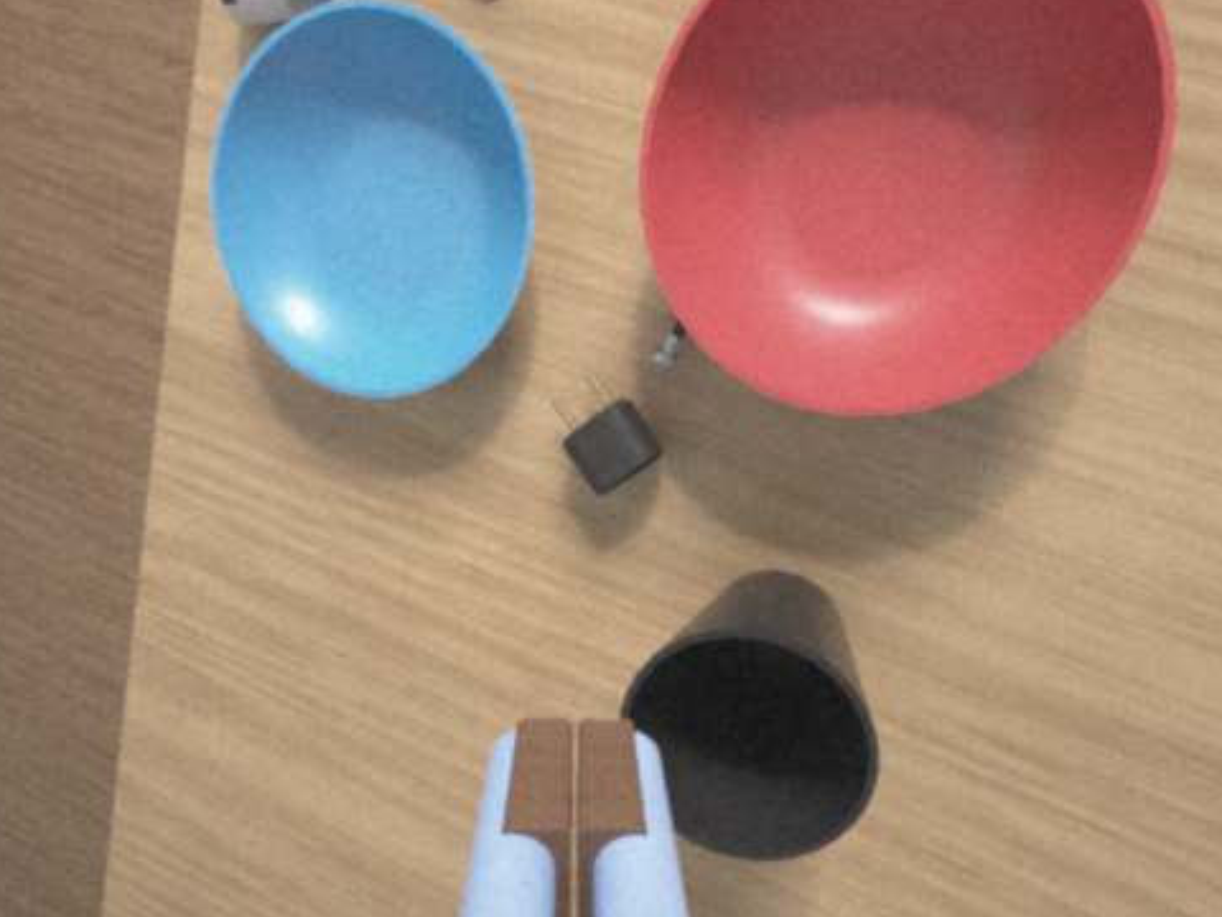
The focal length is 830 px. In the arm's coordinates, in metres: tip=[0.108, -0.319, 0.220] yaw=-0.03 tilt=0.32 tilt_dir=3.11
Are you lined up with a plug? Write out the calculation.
Plug: at (609, 441)
Going straight down, the gripper lands at: (740, 504)
Offset right in the image: about -0.052 m
Offset up in the image: about 0.028 m
Image right, in the arm's axes = (cos(yaw), sin(yaw)) = (cos(-0.03), sin(-0.03)) = (1.000, -0.030)
Image up, in the arm's axes = (-sin(yaw), cos(yaw)) = (0.030, 1.000)
Move = offset right * image right + offset up * image up = -0.052 * (1.000, -0.030) + 0.028 * (0.030, 1.000) = (-0.051, 0.030) m
Target = tip + move = (0.108, -0.319) + (-0.051, 0.030) = (0.057, -0.289) m
Distance to move = sqrt((-0.051)^2 + 0.030^2) = 0.059 m
Lined up (within 0.02 m)? 0.059 >= 0.02, so no
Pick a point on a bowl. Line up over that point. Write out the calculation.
Bowl: at (905, 161)
Going straight down, the gripper lands at: (740, 504)
Offset right in the image: about 0.051 m
Offset up in the image: about 0.133 m
Image right, in the arm's axes = (cos(yaw), sin(yaw)) = (cos(-0.03), sin(-0.03)) = (1.000, -0.030)
Image up, in the arm's axes = (-sin(yaw), cos(yaw)) = (0.030, 1.000)
Move = offset right * image right + offset up * image up = 0.051 * (1.000, -0.030) + 0.133 * (0.030, 1.000) = (0.055, 0.131) m
Target = tip + move = (0.108, -0.319) + (0.055, 0.131) = (0.163, -0.188) m
Distance to move = sqrt(0.055^2 + 0.131^2) = 0.142 m
Lined up already (within 0.02 m)? 0.142 >= 0.02, so no
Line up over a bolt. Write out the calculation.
Bolt: at (670, 347)
Going straight down, the gripper lands at: (740, 504)
Offset right in the image: about -0.032 m
Offset up in the image: about 0.065 m
Image right, in the arm's axes = (cos(yaw), sin(yaw)) = (cos(-0.03), sin(-0.03)) = (1.000, -0.030)
Image up, in the arm's axes = (-sin(yaw), cos(yaw)) = (0.030, 1.000)
Move = offset right * image right + offset up * image up = -0.032 * (1.000, -0.030) + 0.065 * (0.030, 1.000) = (-0.030, 0.066) m
Target = tip + move = (0.108, -0.319) + (-0.030, 0.066) = (0.078, -0.253) m
Distance to move = sqrt((-0.030)^2 + 0.066^2) = 0.072 m
Lined up already (within 0.02 m)? 0.072 >= 0.02, so no
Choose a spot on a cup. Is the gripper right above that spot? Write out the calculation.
Cup: at (759, 722)
Going straight down, the gripper lands at: (740, 504)
Offset right in the image: about 0.018 m
Offset up in the image: about -0.087 m
Image right, in the arm's axes = (cos(yaw), sin(yaw)) = (cos(-0.03), sin(-0.03)) = (1.000, -0.030)
Image up, in the arm's axes = (-sin(yaw), cos(yaw)) = (0.030, 1.000)
Move = offset right * image right + offset up * image up = 0.018 * (1.000, -0.030) + (-0.087) * (0.030, 1.000) = (0.015, -0.088) m
Target = tip + move = (0.108, -0.319) + (0.015, -0.088) = (0.123, -0.407) m
Distance to move = sqrt(0.015^2 + (-0.088)^2) = 0.089 m
Lined up (within 0.02 m)? 0.089 >= 0.02, so no
